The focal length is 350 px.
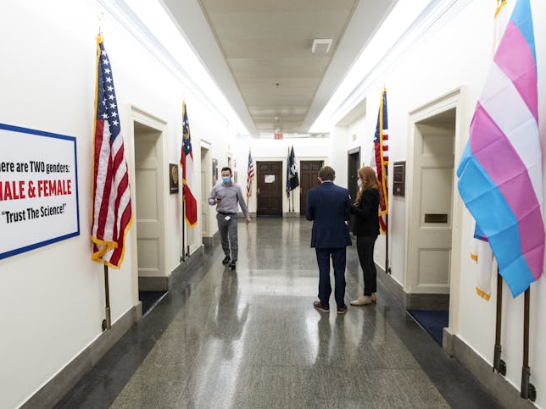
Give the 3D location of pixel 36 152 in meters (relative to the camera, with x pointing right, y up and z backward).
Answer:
(-1.42, 0.31, -2.14)

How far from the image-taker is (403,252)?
4157 mm

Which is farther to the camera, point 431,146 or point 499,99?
point 431,146

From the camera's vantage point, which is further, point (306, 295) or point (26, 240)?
point (306, 295)

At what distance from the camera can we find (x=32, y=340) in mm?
2151

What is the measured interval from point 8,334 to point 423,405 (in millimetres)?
2535

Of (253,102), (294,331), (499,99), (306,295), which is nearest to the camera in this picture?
(499,99)

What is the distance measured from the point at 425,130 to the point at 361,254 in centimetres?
155

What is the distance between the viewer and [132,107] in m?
3.61

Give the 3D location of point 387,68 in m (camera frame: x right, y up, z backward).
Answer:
(1.54, 1.84, -4.74)

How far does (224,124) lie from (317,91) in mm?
3901

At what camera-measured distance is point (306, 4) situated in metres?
3.16

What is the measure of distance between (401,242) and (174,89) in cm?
373

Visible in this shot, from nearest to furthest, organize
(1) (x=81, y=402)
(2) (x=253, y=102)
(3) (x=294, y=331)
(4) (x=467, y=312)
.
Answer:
(1) (x=81, y=402) → (4) (x=467, y=312) → (3) (x=294, y=331) → (2) (x=253, y=102)

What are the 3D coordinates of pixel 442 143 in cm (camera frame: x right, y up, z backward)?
(184, 66, -381)

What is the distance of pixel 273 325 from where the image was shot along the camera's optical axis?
11.7ft

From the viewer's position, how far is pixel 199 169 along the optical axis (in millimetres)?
6564

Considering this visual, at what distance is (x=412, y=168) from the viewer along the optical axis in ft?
12.7

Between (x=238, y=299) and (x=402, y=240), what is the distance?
6.95 feet

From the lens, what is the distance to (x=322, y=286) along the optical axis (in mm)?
3958

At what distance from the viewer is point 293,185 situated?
12.7 m

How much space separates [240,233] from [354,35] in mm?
6320
